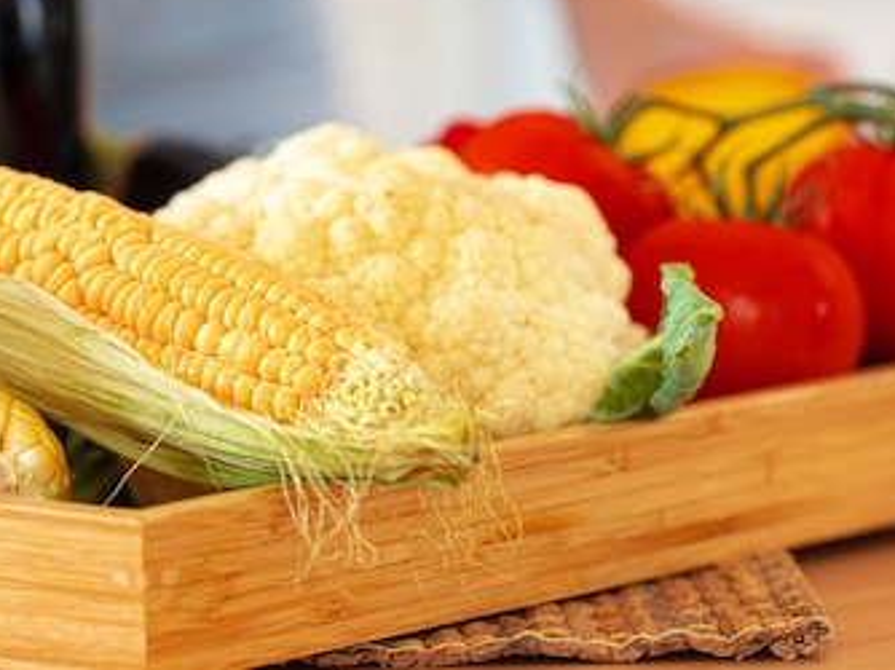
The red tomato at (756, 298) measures 7 centimeters across.
